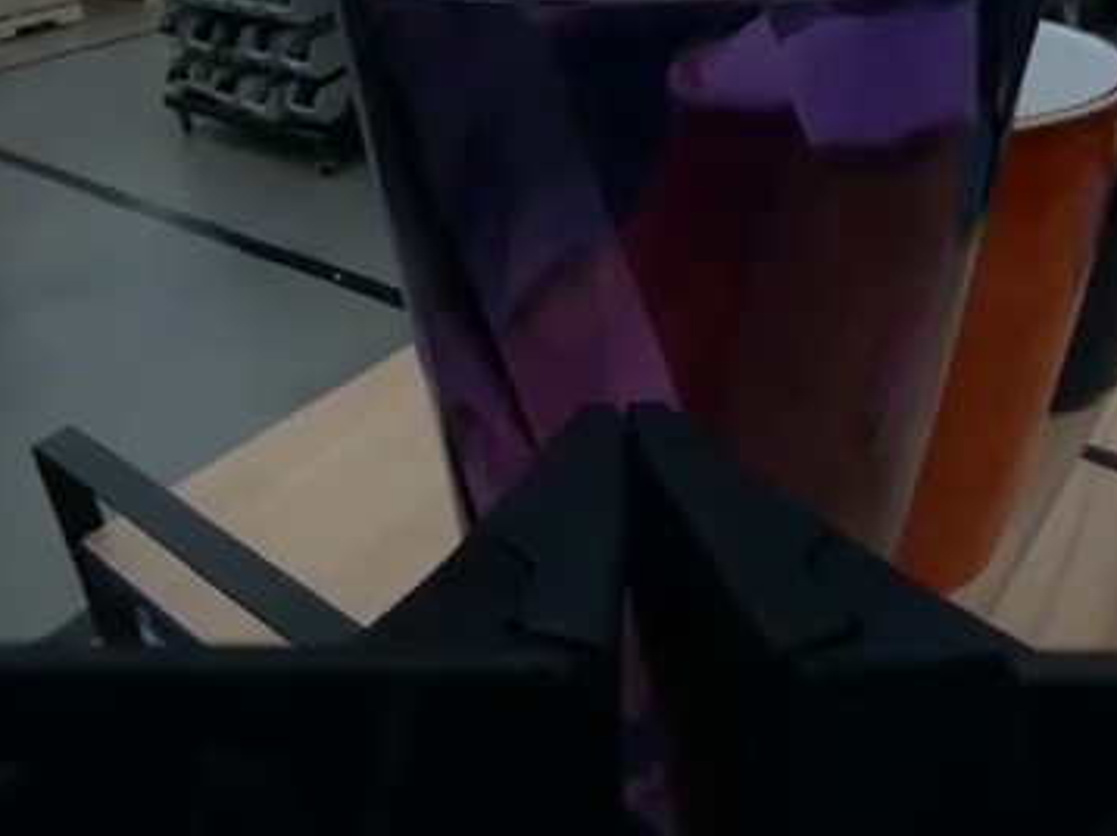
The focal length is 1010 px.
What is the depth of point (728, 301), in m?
0.112
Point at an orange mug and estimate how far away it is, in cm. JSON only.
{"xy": [1077, 98], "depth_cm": 18.6}
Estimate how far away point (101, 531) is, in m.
0.379
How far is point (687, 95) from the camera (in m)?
0.100
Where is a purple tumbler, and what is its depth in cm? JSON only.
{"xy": [687, 73], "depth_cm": 9.9}
